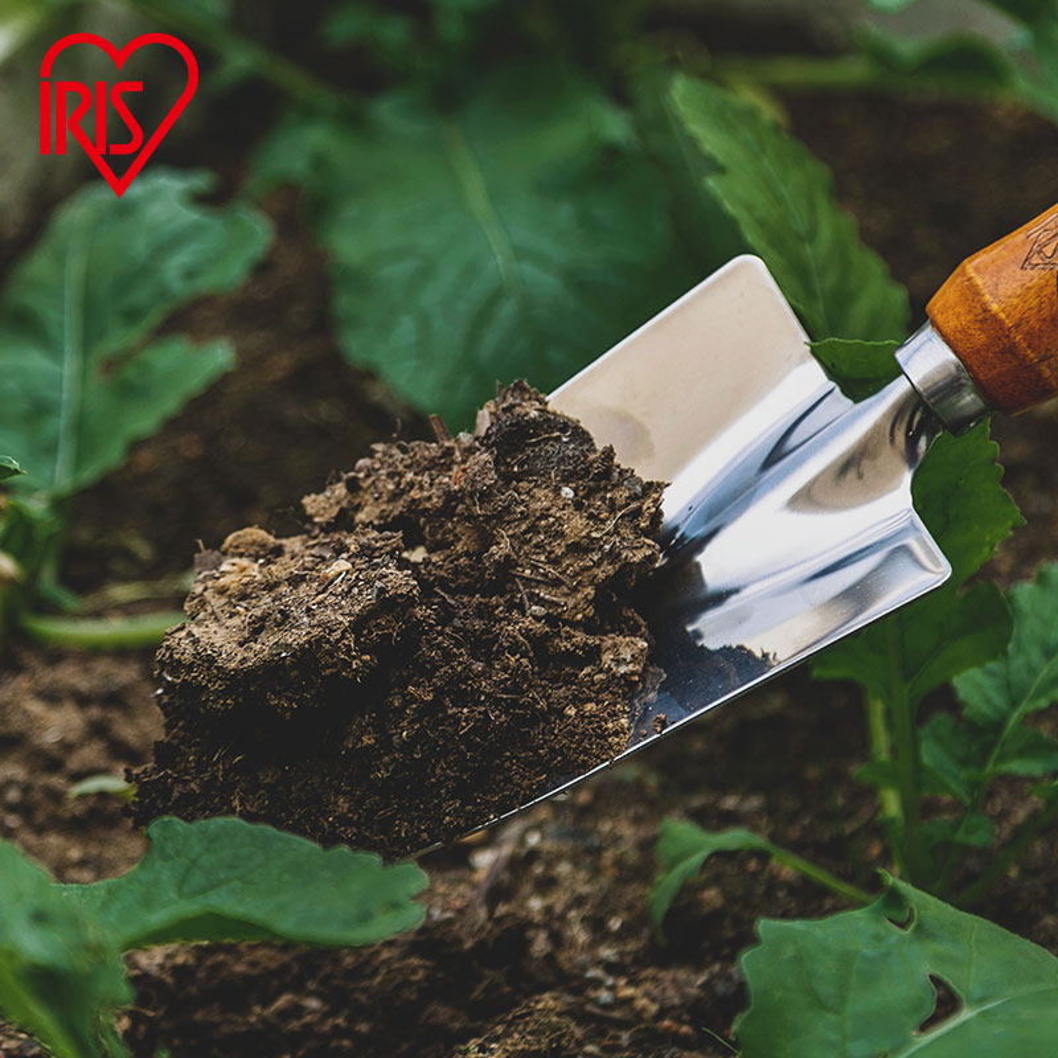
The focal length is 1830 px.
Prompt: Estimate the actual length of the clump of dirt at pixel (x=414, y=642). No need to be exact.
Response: It's about 113 millimeters long.

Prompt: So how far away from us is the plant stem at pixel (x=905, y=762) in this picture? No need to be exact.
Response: I'd estimate 370 millimeters.

